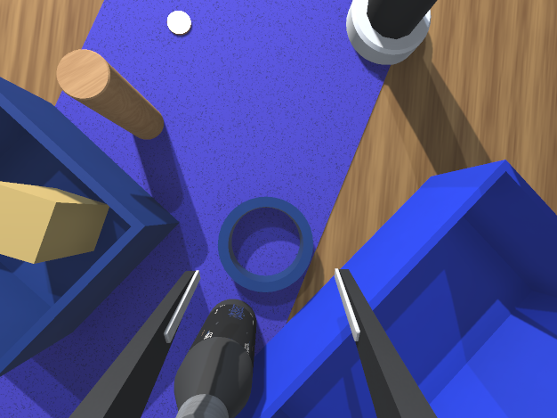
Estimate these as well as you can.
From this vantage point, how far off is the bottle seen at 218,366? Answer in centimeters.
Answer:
15.1 centimeters
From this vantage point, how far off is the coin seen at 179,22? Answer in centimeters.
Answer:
25.5 centimeters
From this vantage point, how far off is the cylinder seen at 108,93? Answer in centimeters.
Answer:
16.9 centimeters
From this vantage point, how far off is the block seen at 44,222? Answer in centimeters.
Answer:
18.2 centimeters
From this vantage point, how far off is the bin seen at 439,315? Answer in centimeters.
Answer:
26.3 centimeters
